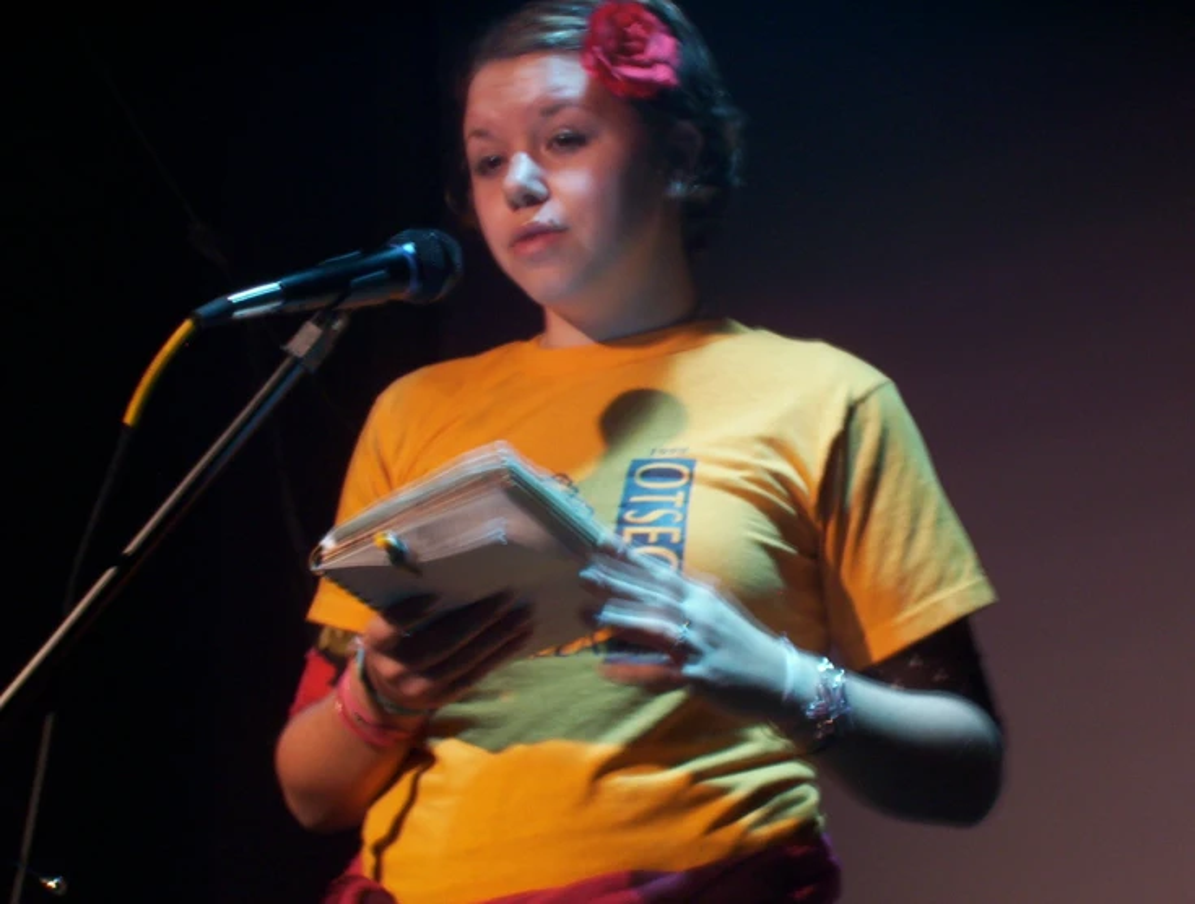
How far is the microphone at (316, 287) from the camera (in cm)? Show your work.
Opposite edges: (198, 307), (459, 278)
Real size across the view ≈ 18.1 cm
Apparent size = √((459 − 198)² + (307 − 278)²) = 263 px
Focal length ≈ 4260 px
Distance from the camera = focal length × real size ÷ apparent size = 4260 × 18.1 ÷ 263 = 293.2 cm
